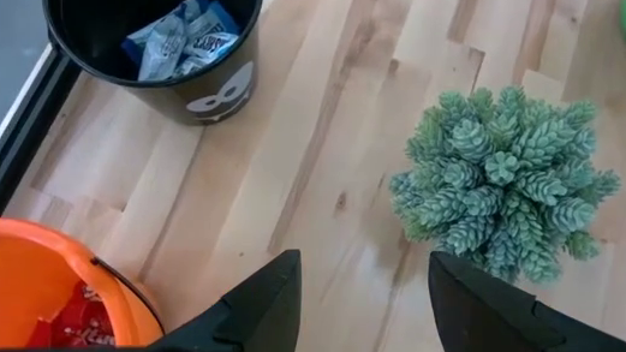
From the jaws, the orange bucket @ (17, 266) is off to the left as seen in the photo.
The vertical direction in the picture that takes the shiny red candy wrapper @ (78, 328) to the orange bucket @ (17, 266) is up.
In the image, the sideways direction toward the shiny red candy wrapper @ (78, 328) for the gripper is left.
